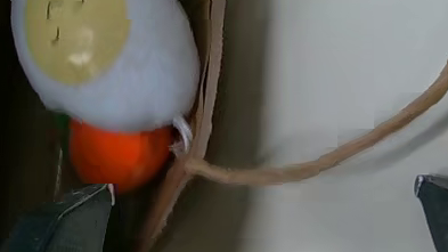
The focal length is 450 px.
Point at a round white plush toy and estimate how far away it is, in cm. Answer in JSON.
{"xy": [103, 33], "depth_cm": 13.2}
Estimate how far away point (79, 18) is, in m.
0.133
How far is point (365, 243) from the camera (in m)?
0.114
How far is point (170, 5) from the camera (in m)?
0.139
